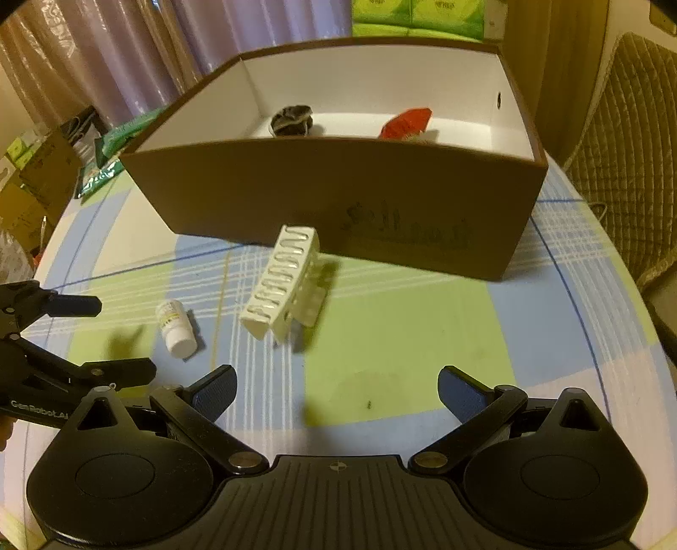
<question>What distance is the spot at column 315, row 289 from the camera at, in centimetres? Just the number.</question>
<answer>24.6</answer>
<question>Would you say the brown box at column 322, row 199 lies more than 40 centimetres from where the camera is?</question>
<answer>No</answer>
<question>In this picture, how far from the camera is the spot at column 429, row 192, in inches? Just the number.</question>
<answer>6.8</answer>
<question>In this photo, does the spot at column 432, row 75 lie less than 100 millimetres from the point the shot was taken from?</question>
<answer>No</answer>
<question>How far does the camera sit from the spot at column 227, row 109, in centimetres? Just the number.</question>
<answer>34.4</answer>
